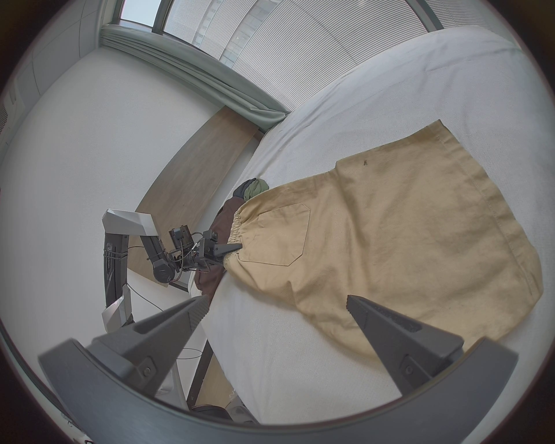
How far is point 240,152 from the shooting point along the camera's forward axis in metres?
1.151

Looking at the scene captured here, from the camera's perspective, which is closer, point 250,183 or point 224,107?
point 250,183

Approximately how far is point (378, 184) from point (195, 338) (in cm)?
133.0

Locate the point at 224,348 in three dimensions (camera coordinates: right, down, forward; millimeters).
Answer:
(-115, 279, 260)

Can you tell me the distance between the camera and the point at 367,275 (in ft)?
0.480

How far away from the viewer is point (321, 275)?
0.174 meters

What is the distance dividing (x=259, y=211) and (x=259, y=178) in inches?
11.60

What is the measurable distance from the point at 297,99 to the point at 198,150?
900 millimetres

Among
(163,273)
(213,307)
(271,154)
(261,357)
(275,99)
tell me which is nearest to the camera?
(261,357)

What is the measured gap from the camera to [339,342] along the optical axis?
119 millimetres

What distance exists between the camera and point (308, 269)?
0.192 metres

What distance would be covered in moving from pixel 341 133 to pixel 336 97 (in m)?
0.353

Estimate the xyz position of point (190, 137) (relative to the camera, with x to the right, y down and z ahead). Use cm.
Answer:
(-66.5, -66.0, 96.3)

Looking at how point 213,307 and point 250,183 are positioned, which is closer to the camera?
point 213,307

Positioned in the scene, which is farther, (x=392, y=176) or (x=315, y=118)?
(x=315, y=118)

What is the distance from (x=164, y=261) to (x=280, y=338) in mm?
334

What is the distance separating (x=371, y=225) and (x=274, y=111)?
129.6 centimetres

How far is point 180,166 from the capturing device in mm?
879

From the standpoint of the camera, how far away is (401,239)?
132 millimetres

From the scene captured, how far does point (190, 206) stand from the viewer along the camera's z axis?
89.3 centimetres

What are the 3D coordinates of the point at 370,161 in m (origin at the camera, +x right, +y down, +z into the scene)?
(0.139, -0.090, 0.189)

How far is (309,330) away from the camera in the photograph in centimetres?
16.3

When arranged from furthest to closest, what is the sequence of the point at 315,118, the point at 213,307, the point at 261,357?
the point at 315,118, the point at 213,307, the point at 261,357
